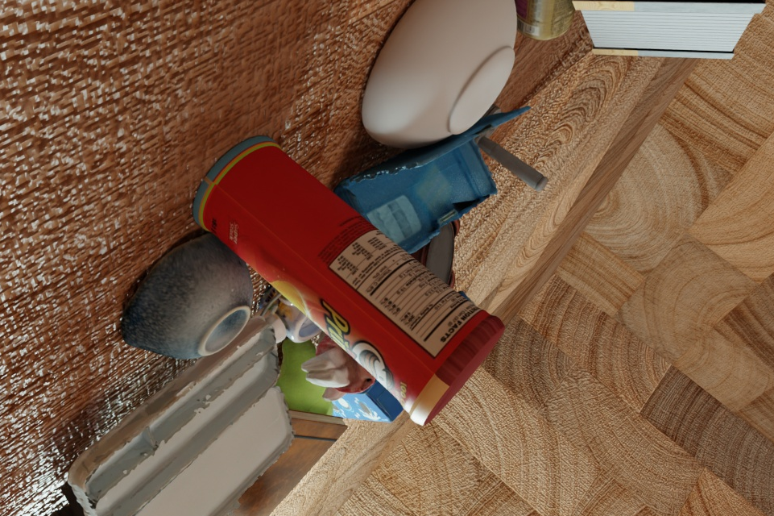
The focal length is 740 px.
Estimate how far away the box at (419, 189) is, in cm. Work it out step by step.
Opposite edges: (337, 195), (529, 108)
Real size across the line of sight ~ 20.7 cm
Apparent size = sqrt((529 - 337)**2 + (195 - 108)**2) = 211 px
Depth = focal length * real size / apparent size = 740 * 20.7 / 211 = 72.6 cm
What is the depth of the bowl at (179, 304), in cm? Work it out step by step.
Opposite edges: (216, 237), (128, 344)
Real size across the line of sight ~ 10.4 cm
Apparent size = sqrt((216 - 128)**2 + (344 - 237)**2) = 139 px
Depth = focal length * real size / apparent size = 740 * 10.4 / 139 = 55.4 cm
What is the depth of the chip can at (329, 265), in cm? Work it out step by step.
Opposite edges: (209, 168), (471, 377)
Real size across the line of sight ~ 22.8 cm
Apparent size = sqrt((471 - 209)**2 + (377 - 168)**2) = 335 px
Depth = focal length * real size / apparent size = 740 * 22.8 / 335 = 50.4 cm
